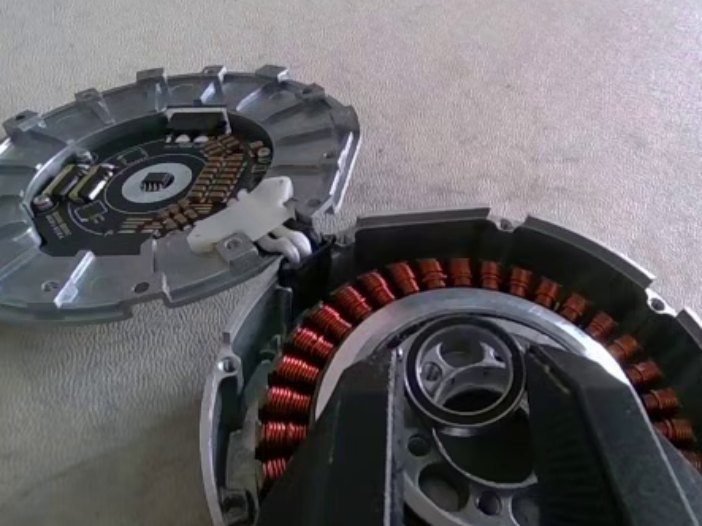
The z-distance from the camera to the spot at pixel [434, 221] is 4.9 inches.
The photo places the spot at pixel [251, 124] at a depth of 6.2 inches.
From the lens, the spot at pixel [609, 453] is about 2.5 inches away.
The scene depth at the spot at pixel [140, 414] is 4.8 inches.
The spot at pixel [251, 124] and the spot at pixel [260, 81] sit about 0.7 inches from each other.
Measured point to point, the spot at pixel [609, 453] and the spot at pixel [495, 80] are 6.1 inches apart.
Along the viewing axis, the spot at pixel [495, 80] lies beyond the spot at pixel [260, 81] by 1.0 inches.
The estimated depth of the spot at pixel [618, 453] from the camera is 2.5 inches.
